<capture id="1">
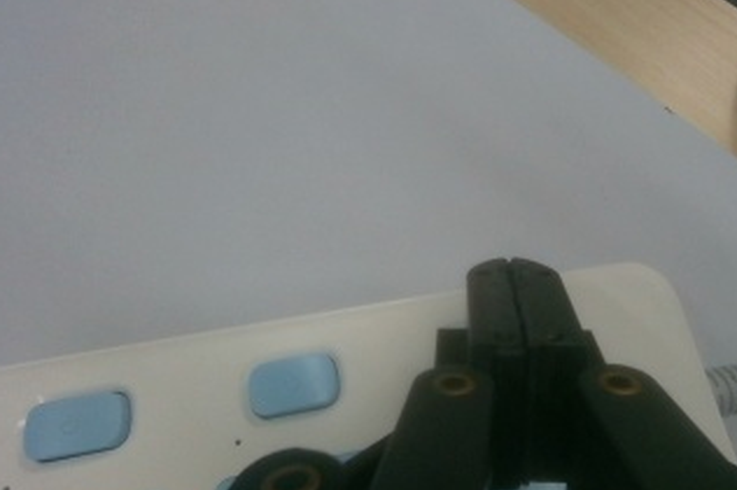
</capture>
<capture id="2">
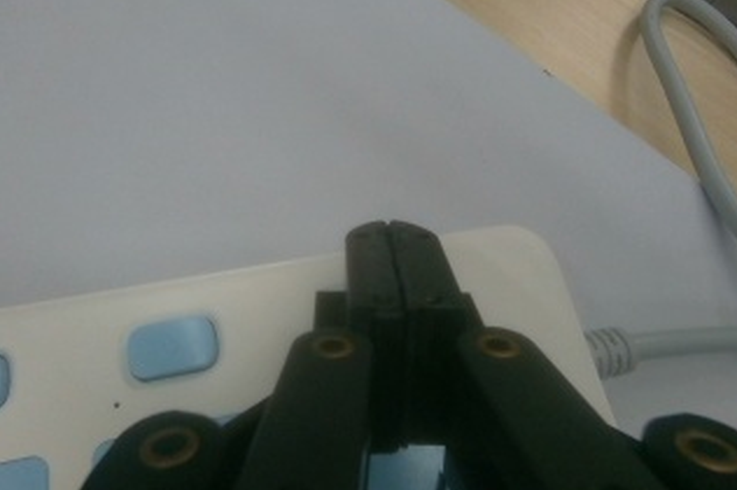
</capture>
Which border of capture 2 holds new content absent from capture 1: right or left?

right

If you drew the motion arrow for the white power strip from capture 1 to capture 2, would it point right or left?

left

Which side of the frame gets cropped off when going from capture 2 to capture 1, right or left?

right

